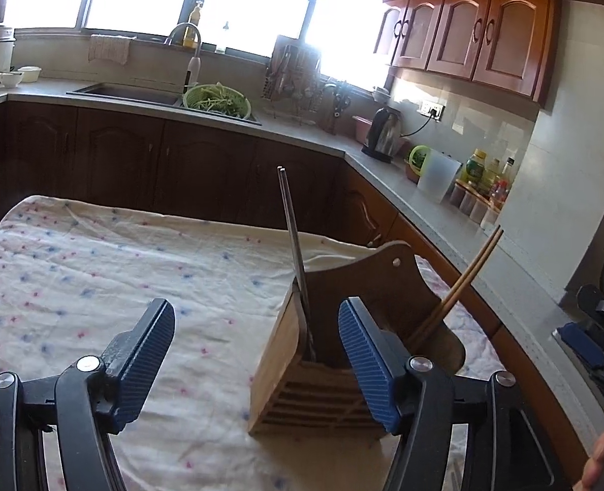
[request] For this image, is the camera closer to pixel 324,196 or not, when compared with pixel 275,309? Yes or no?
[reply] No.
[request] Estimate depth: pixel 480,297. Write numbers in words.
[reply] Five hundred eighty-five millimetres.
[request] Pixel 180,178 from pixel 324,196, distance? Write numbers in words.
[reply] Five hundred ninety-nine millimetres.
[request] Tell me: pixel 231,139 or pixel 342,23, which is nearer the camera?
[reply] Pixel 231,139.
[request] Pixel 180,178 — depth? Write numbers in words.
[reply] One thousand one hundred eighteen millimetres.
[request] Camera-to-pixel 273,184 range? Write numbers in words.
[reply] One thousand two hundred thirty-five millimetres.
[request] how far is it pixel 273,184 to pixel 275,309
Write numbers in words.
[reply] Nine hundred five millimetres.
